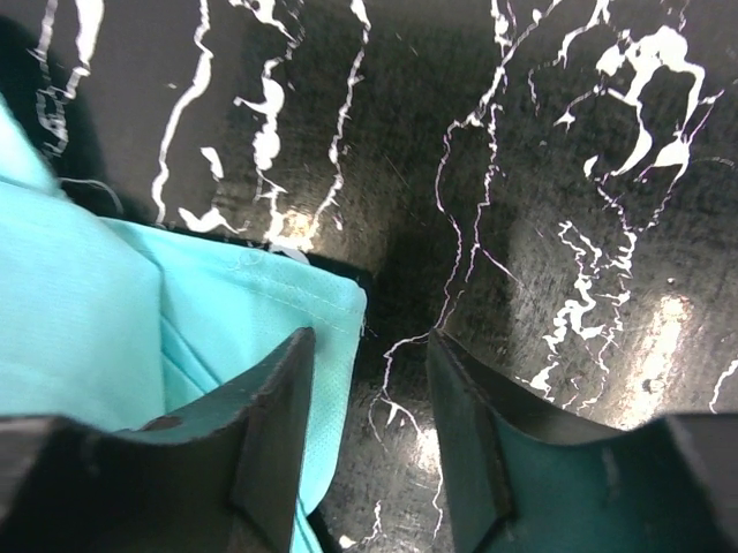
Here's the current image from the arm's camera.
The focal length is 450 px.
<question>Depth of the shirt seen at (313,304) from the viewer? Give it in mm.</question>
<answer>approx. 150 millimetres</answer>
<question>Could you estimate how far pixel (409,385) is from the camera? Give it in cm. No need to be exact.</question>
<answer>approx. 16 centimetres</answer>
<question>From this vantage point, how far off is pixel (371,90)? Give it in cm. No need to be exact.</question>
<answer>approx. 14 centimetres</answer>
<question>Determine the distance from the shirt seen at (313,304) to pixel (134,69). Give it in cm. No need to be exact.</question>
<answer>approx. 10 centimetres</answer>
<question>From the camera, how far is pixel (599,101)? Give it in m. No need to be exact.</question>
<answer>approx. 0.14 metres</answer>
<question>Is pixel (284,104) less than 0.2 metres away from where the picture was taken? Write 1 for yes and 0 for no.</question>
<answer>1</answer>
